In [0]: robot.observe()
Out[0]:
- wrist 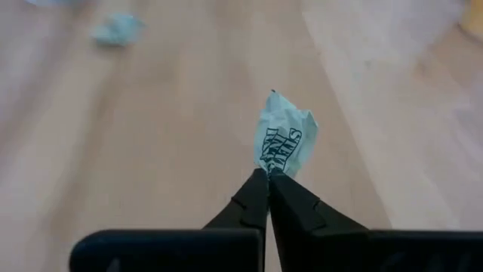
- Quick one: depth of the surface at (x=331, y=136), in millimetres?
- approx. 189 mm
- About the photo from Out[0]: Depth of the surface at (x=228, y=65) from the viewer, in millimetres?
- approx. 224 mm
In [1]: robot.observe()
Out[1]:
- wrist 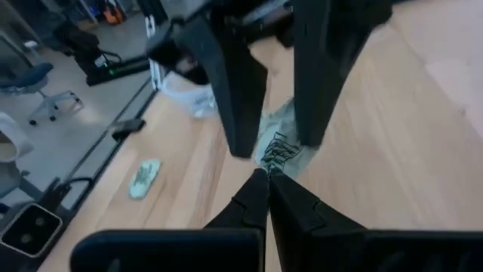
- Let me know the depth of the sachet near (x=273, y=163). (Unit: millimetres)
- approx. 110 mm
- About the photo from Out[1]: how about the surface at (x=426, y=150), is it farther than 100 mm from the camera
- yep
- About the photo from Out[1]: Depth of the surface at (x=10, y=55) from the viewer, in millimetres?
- approx. 2892 mm
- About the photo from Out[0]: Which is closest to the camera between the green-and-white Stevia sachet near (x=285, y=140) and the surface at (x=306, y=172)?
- the green-and-white Stevia sachet near (x=285, y=140)
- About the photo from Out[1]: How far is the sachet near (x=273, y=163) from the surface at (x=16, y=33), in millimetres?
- approx. 4459 mm
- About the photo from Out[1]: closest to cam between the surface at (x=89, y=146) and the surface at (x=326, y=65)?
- the surface at (x=326, y=65)
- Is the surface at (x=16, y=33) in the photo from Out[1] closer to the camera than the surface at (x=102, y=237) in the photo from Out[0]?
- nope
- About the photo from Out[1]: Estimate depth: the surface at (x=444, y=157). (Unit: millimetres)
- approx. 198 mm
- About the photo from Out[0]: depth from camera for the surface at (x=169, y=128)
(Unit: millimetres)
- approx. 176 mm
